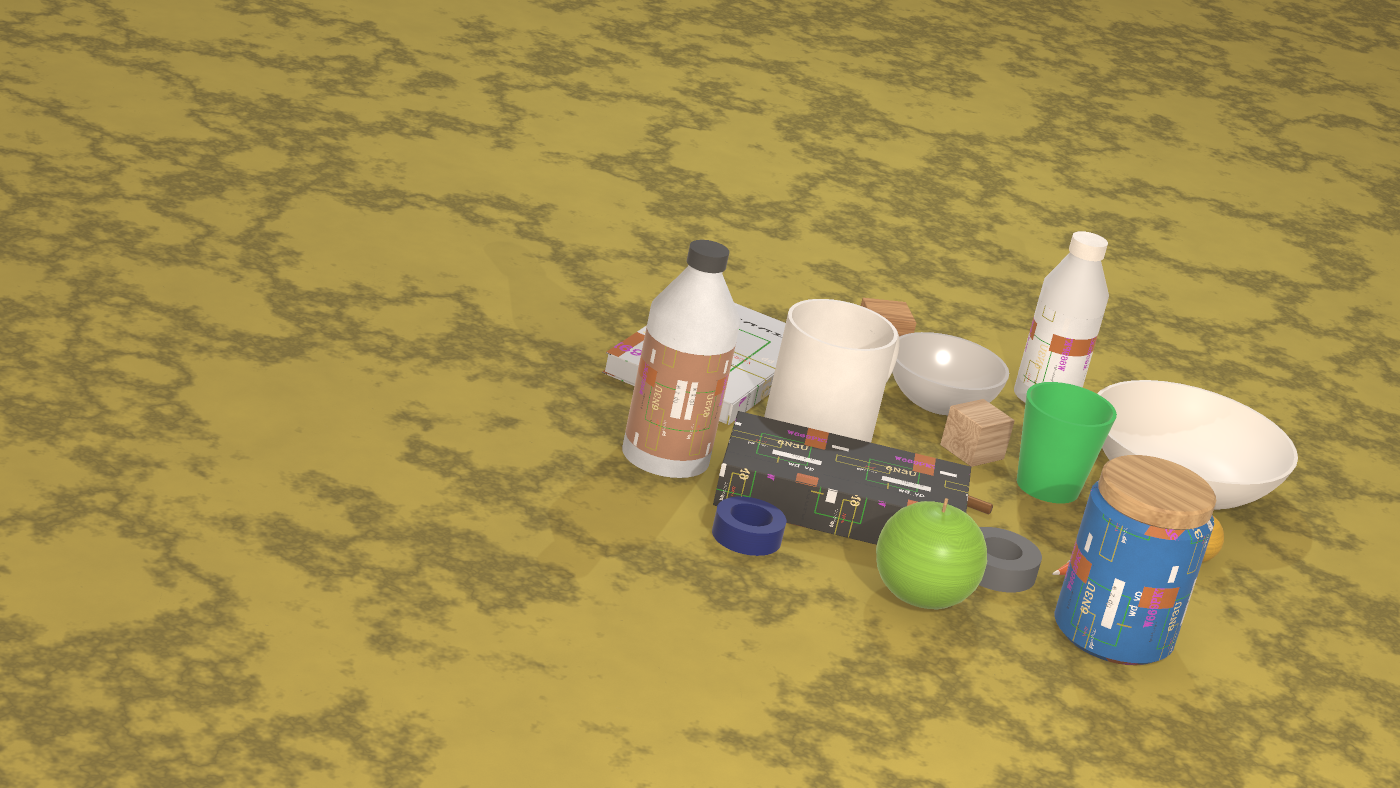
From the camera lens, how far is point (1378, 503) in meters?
2.171

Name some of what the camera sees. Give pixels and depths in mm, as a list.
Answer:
- bottle (1066, 317): 2168 mm
- cup (1061, 439): 2026 mm

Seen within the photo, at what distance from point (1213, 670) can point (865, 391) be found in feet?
1.147

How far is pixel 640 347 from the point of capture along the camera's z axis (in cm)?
212.2

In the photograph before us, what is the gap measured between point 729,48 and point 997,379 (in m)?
0.813

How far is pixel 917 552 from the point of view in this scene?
72.27 inches

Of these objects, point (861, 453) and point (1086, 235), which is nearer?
point (861, 453)

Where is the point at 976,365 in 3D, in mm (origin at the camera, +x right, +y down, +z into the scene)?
(234, -24, 2202)

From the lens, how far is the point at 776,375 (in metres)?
2.057

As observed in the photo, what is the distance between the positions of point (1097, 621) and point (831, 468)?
0.240 m

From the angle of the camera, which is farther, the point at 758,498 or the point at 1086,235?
the point at 1086,235

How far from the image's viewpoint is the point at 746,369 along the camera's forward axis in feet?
6.967

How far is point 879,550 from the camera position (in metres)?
1.863

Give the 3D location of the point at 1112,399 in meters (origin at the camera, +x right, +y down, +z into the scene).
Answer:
(0.341, 0.005, 2.155)

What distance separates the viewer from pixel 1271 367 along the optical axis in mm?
2379

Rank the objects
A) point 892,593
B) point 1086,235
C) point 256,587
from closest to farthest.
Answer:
point 256,587
point 892,593
point 1086,235

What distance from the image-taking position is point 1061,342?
7.147 feet

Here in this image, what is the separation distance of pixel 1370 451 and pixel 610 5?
3.503ft
